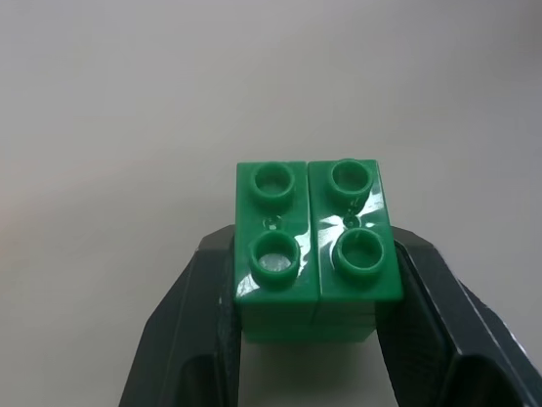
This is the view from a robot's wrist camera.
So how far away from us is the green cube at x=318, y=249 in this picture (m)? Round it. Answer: The depth of the green cube at x=318, y=249 is 0.08 m.
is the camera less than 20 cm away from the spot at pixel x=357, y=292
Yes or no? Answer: Yes
